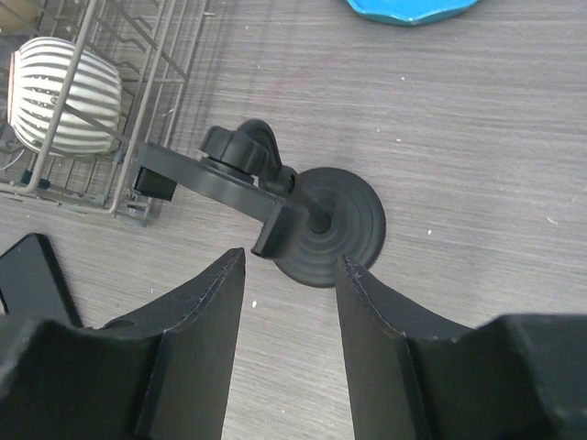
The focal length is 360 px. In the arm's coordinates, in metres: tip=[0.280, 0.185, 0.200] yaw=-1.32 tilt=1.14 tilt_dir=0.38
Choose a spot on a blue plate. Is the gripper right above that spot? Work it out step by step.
Blue plate: pixel (382, 14)
Where the gripper would land: (288, 262)
Gap right in the image ≈ 0.045 m
Gap up in the image ≈ 0.256 m
Image right, in the arm's axes = (cos(yaw), sin(yaw)) = (cos(-1.32), sin(-1.32)) = (0.248, -0.969)
Image up, in the arm's axes = (-sin(yaw), cos(yaw)) = (0.969, 0.248)
Move = gap right × image right + gap up × image up = 0.045 × (0.248, -0.969) + 0.256 × (0.969, 0.248) = (0.259, 0.020) m
New position = tip + move = (0.280, 0.185) + (0.259, 0.020) = (0.539, 0.205) m
Distance to move = √(0.259² + 0.020²) = 0.260 m
Lined up (within 0.02 m)? 0.260 ≥ 0.02, so no
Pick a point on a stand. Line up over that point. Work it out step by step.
Stand: pixel (321, 214)
Where the gripper would land: (288, 262)
Gap right in the image ≈ -0.015 m, after correcting for the viewing angle (in raw pixels, the point is right of the landing spot)
Gap up in the image ≈ 0.059 m
Image right, in the arm's axes = (cos(yaw), sin(yaw)) = (cos(-1.32), sin(-1.32)) = (0.248, -0.969)
Image up, in the arm's axes = (-sin(yaw), cos(yaw)) = (0.969, 0.248)
Move = gap right × image right + gap up × image up = -0.015 × (0.248, -0.969) + 0.059 × (0.969, 0.248) = (0.053, 0.029) m
New position = tip + move = (0.280, 0.185) + (0.053, 0.029) = (0.333, 0.214) m
Distance to move = √(0.053² + 0.029²) = 0.060 m
Lined up to begin with (within 0.02 m)? 0.060 ≥ 0.02, so no
